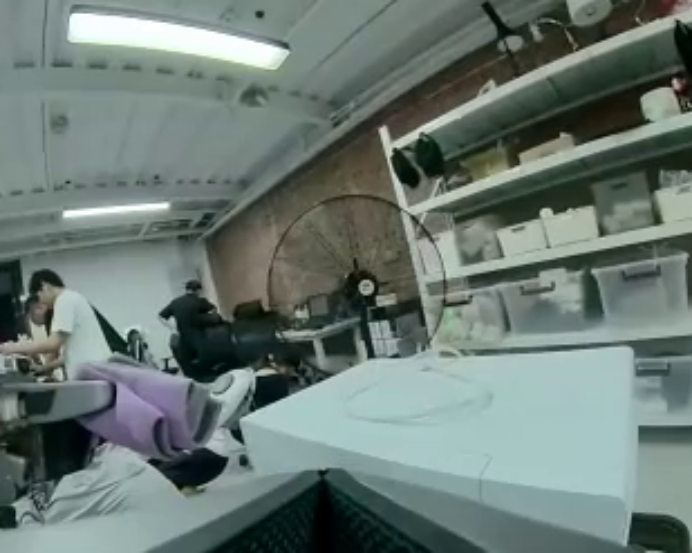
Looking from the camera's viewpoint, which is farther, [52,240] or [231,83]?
[52,240]

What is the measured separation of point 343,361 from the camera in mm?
3091

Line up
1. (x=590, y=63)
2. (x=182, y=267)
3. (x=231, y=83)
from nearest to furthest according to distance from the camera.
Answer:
(x=590, y=63), (x=231, y=83), (x=182, y=267)

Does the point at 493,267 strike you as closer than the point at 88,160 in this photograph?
Yes

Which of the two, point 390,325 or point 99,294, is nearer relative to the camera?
point 390,325

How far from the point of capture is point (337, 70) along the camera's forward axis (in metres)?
2.709

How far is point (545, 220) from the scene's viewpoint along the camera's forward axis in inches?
59.66

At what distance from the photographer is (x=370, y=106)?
9.139 ft

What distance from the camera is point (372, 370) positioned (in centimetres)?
56.7

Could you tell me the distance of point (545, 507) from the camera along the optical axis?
16.6 centimetres

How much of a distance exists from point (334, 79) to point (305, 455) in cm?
318.2

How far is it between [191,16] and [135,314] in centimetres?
413.0

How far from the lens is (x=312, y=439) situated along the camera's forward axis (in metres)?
0.327

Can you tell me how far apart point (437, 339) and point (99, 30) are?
2.483 metres

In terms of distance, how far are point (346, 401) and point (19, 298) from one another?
18.879 feet

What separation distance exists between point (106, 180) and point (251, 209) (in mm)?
1924

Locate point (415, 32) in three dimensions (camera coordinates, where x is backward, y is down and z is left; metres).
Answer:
(-2.368, -1.932, -0.559)

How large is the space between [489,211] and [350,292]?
1.407 metres

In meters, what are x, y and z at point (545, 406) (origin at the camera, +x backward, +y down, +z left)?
(-0.279, 0.119, -0.189)

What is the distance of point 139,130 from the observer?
2.785 meters

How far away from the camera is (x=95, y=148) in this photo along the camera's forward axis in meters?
2.754

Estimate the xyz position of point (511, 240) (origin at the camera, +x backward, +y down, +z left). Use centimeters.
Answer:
(-164.4, -19.2, -84.7)

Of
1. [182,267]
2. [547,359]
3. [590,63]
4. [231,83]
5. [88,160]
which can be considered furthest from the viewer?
[182,267]
